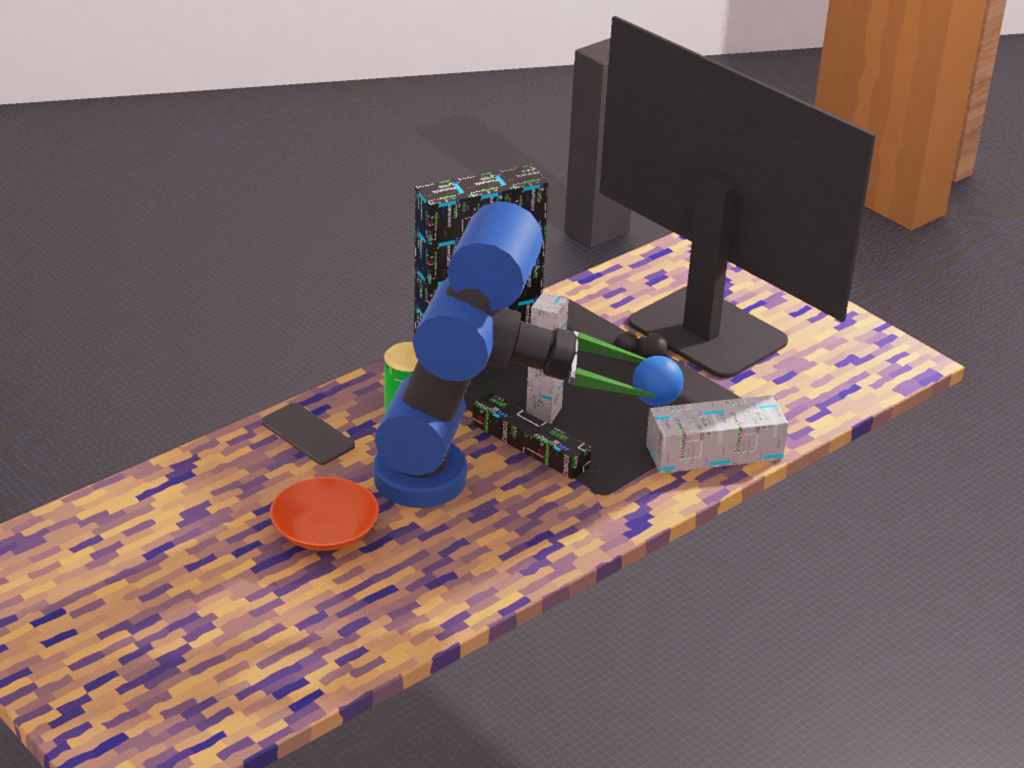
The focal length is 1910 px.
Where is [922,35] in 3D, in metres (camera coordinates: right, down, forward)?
(1.020, -0.866, 4.747)

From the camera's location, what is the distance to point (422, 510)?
2.671 meters

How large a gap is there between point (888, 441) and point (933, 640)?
0.645 m

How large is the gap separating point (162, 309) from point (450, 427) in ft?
6.910

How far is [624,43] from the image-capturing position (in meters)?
2.942

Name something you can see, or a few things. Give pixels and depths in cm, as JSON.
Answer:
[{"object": "ball", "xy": [658, 380], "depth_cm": 249.7}, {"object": "box", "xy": [716, 433], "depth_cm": 273.5}]

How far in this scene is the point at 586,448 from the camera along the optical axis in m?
2.733

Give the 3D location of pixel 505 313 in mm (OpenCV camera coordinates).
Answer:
(-8, -92, 2482)

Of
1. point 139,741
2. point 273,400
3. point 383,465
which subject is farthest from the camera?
point 273,400

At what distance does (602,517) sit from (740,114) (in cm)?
63.8

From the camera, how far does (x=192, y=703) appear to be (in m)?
2.350

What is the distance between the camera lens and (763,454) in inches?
109.37

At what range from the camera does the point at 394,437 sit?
262.1 centimetres

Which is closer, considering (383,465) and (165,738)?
(165,738)

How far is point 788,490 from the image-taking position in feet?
13.452

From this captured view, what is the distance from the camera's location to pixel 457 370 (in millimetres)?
2471

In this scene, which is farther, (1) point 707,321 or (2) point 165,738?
(1) point 707,321

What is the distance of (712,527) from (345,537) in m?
1.525
